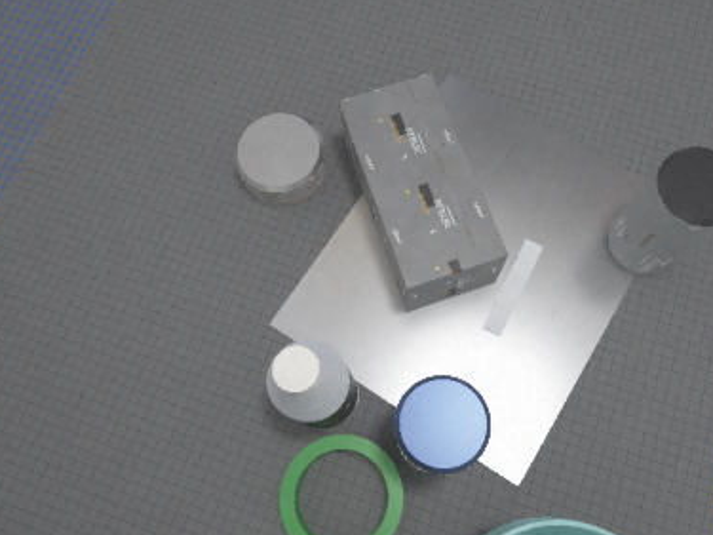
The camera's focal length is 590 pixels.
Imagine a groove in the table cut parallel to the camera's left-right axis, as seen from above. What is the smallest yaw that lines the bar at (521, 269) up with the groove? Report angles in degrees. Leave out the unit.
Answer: 61
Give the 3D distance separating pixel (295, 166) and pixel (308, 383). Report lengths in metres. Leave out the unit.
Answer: 0.247
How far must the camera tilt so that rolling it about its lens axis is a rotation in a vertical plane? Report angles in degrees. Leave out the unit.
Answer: 70
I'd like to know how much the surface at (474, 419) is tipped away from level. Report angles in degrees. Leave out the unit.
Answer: 1
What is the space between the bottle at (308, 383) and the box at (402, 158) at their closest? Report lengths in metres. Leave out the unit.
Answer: 0.075
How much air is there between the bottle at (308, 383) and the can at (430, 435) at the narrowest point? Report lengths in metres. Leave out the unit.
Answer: 0.038
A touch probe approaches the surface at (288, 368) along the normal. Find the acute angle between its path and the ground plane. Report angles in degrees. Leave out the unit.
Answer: 90
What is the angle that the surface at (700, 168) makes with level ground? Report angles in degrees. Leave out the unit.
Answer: 0
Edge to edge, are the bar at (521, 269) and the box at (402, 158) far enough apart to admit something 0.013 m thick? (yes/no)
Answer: no
